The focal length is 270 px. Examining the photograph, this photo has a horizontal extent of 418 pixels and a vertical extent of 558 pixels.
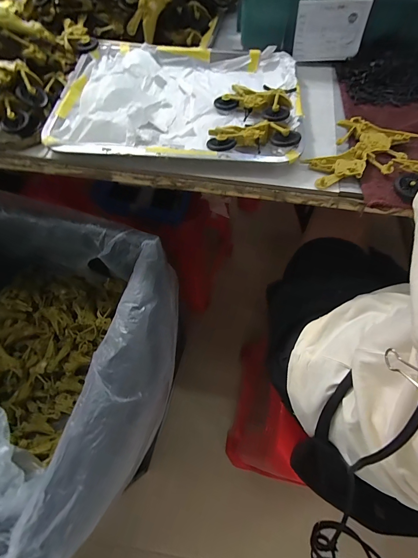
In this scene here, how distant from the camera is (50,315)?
63.4 cm

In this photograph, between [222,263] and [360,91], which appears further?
[222,263]

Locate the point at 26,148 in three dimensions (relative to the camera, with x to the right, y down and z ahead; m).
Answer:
(-0.259, -0.186, 0.391)

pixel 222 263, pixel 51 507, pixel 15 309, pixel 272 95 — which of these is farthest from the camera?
pixel 222 263

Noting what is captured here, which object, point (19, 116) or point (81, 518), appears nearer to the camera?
point (81, 518)

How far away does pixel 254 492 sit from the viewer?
0.908 metres

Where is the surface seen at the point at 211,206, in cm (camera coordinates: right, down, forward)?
(0.4, -10.8, 41.1)

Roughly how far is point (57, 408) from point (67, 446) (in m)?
0.366

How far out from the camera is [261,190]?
1.208 feet

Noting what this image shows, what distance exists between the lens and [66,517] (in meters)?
0.279

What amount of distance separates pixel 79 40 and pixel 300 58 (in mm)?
381

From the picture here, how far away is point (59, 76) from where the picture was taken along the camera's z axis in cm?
43.4

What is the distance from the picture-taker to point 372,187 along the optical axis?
34.8 cm

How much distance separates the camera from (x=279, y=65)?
1.474 feet

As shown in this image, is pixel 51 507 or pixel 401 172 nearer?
pixel 51 507

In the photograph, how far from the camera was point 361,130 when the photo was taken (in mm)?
384

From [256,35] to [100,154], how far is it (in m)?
0.397

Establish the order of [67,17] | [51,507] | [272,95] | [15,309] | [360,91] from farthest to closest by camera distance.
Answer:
[15,309] > [67,17] > [360,91] > [272,95] > [51,507]

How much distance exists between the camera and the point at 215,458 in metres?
0.936

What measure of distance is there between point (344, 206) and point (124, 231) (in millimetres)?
331

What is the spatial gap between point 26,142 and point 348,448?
1.845 ft

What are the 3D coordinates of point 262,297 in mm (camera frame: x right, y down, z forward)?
(224, 76, 1145)

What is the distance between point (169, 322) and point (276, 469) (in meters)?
0.344
